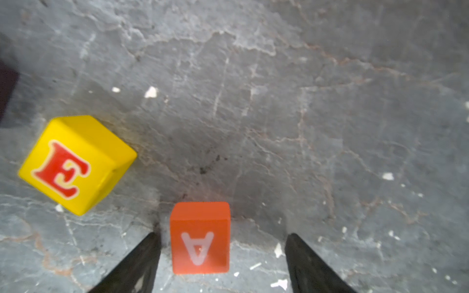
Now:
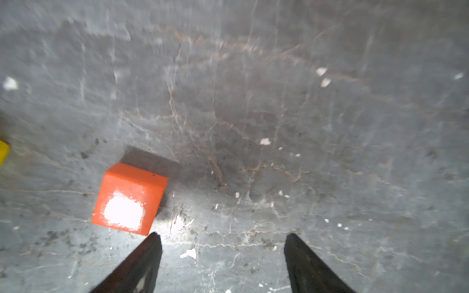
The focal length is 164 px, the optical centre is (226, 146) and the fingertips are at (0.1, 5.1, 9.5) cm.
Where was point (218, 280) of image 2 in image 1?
out of view
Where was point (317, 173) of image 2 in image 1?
[437, 217]
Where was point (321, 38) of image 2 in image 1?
out of view
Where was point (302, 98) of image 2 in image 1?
[441, 133]
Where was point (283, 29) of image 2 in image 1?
[439, 54]
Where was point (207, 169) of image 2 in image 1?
[320, 199]
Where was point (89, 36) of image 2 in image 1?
[235, 50]
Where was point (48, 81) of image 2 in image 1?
[186, 92]
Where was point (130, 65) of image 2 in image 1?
[269, 82]
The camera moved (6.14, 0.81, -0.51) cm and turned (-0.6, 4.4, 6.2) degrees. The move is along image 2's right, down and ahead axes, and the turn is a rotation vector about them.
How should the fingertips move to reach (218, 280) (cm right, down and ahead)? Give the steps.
Match in image 1: out of view, so can't triangulate
Depth: about 12.3 cm
Right of the camera: about -0.6 cm
Down from the camera: about 9.4 cm
Offset = (right, down, depth) - fingertips = (-0.6, 9.4, 12.3) - (0.1, 5.1, 9.5) = (-0.7, 4.3, 2.8) cm
Between the fingers? no
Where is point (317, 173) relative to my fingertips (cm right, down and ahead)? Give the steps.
Match in image 1: (437, 217)
Lens distortion: small
With the camera's turn undone = (437, 217) rotated by (0.6, -4.4, -6.2) degrees = (411, 188)
Shift in x = 411 - 317 = 94 px
Pixels from centre = 411 - 226 = 185 px
Depth = (focal length * move right - pixels from centre * move ahead) / shift = (164 * 6.14 - 185 * (-0.51)) / 94 = (1006.96 - (-94.35)) / 94 = 1101.31 / 94 = 11.7 cm
Right of the camera: about 6.6 cm
Down from the camera: about 1.8 cm
Offset = (right, down, depth) - fingertips = (6.6, 1.8, 11.7) - (0.1, 5.1, 9.5) = (6.5, -3.3, 2.2) cm
Between the fingers? no
